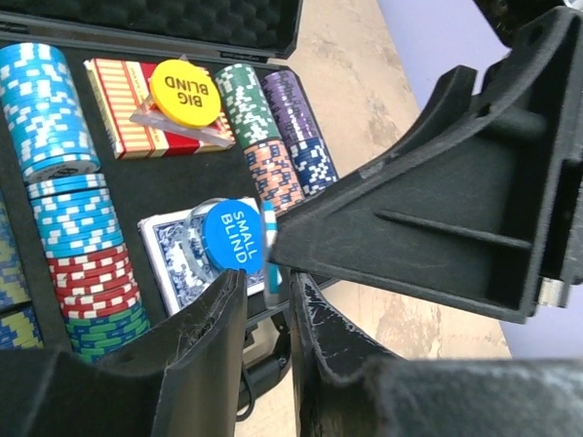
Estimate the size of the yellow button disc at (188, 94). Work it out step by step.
Physical span ≈ 5.0 cm
Endpoints: (151, 76), (220, 111)
Apparent span = √((220 − 151)² + (111 − 76)²) = 77 px
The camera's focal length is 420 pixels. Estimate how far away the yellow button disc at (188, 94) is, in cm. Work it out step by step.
Distance from the camera = focal length × physical span ÷ apparent span = 420 × 5.0 ÷ 77 = 27.3 cm
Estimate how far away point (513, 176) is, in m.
0.139
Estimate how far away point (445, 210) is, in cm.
13.9
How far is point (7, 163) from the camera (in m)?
0.213
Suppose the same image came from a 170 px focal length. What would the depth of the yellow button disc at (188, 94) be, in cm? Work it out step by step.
Distance from the camera = focal length × physical span ÷ apparent span = 170 × 5.0 ÷ 77 = 11.0 cm
